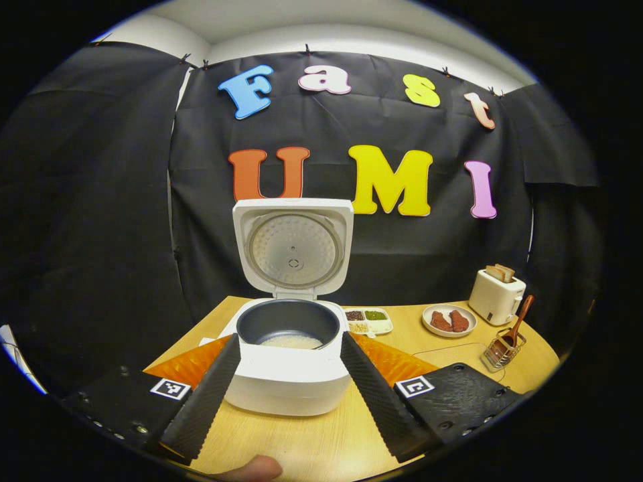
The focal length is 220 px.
From pixel (x=168, y=332), how far is pixel (x=414, y=243), in cm? No need to be exact. Tell me briefly.
Answer: The estimated distance from pixel (x=414, y=243) to pixel (x=168, y=332) is 108cm.
Check: pixel (x=415, y=151) nearer than 50cm to camera? True or false?
Answer: false
camera distance: pixel (x=168, y=332) less than pixel (x=309, y=306)? True or false?
Answer: false
How far away does pixel (x=388, y=169) sit from the point where this was shot, in cm? No need to be exact. Tell me briefly.
Answer: The distance from the camera to pixel (x=388, y=169) is 72cm.
What's the distance from my viewpoint to pixel (x=464, y=185), in cm? No need to be exact. Tell me briefly.
Answer: Pixel (x=464, y=185) appears at a camera distance of 71cm.
What distance is pixel (x=414, y=243) from the camera at, in cm? No need to be exact. Tell me briefly.
Answer: Pixel (x=414, y=243) lies at roughly 76cm from the camera.
